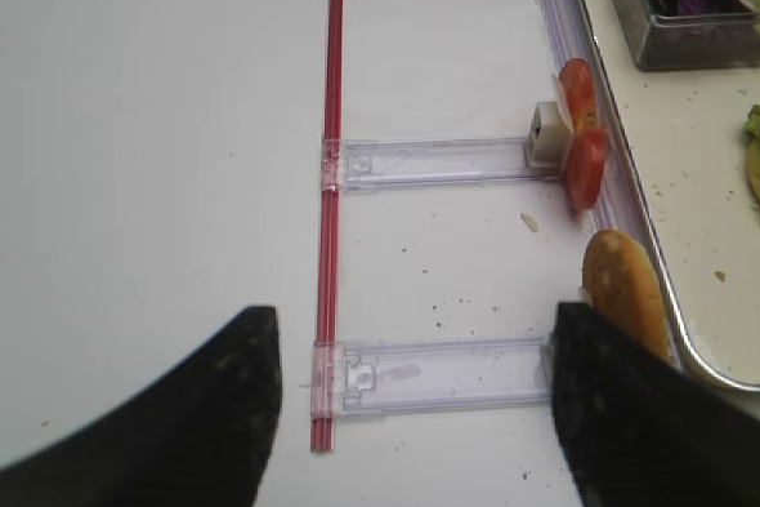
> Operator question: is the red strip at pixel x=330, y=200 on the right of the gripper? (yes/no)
no
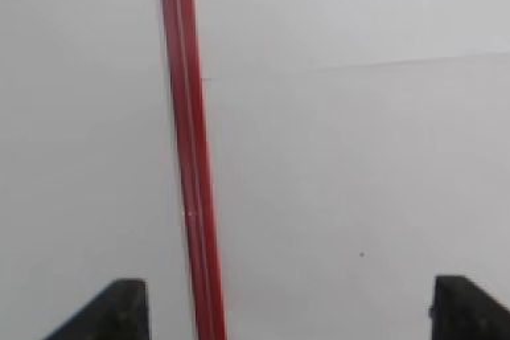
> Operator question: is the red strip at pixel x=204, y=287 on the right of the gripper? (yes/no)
no
